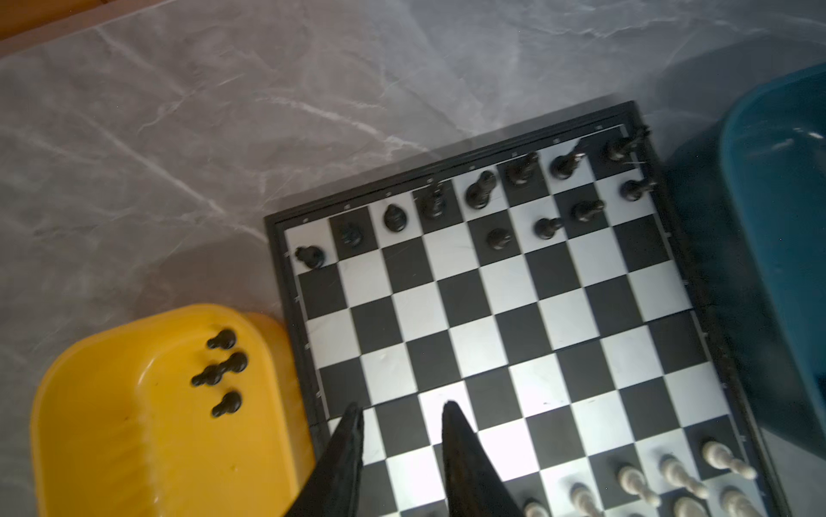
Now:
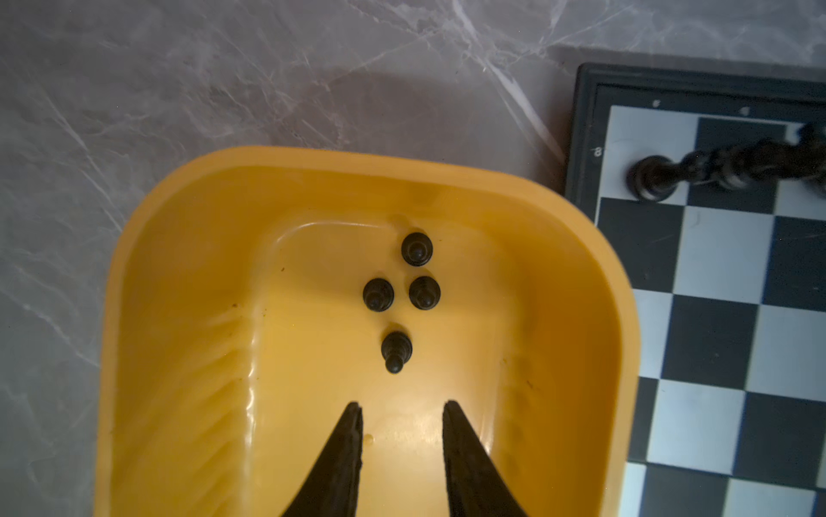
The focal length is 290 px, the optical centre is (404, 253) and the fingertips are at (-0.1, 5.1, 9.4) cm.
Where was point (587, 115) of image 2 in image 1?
[275, 240]
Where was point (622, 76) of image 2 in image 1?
[284, 215]
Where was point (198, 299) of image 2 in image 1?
[91, 424]
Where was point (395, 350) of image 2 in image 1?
[225, 404]
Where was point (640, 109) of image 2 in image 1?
[299, 226]
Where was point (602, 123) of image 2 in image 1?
[283, 240]
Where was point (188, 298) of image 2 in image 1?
[82, 425]
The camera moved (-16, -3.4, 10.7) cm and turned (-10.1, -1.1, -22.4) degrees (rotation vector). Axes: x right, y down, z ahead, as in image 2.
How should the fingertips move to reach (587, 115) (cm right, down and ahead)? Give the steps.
Match in image 1: (275, 240)
Lens distortion: small
Without the rotation = (275, 240) rotated by (10.1, 1.1, 22.4) degrees = (302, 140)
Disparity in x = 302 - 587 = -285 px
Pixels from centre = 302 - 404 = -102 px
Depth = (focal length * move right - pixels from centre * move ahead) / disparity = (290 * (-16) - (-102) * 10.7) / (-285) = (-4640 - (-1091.4)) / (-285) = -3548.6 / (-285) = 12.5 cm
Right of the camera ≈ 7.9 cm
Down from the camera ≈ -5.5 cm
Offset = (right, down, depth) - fingertips = (7.9, -5.5, 12.5) - (-0.1, 5.1, 9.4) = (8.0, -10.6, 3.1) cm
Between the fingers? no
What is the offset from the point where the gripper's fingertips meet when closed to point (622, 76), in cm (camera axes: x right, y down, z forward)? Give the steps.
Match in image 1: (284, 215)
Lens distortion: small
Without the rotation = (284, 215) rotated by (10.1, 1.1, 22.4) degrees = (319, 118)
Disparity in x = 319 - 622 = -303 px
Pixels from centre = 319 - 404 = -85 px
Depth = (focal length * move right - pixels from centre * move ahead) / disparity = (290 * (-16) - (-85) * 10.7) / (-303) = (-4640 - (-909.5)) / (-303) = -3730.5 / (-303) = 12.3 cm
Right of the camera ≈ 9.3 cm
Down from the camera ≈ -7.0 cm
Offset = (right, down, depth) - fingertips = (9.3, -7.0, 12.3) - (-0.1, 5.1, 9.4) = (9.4, -12.1, 2.9) cm
Between the fingers? no
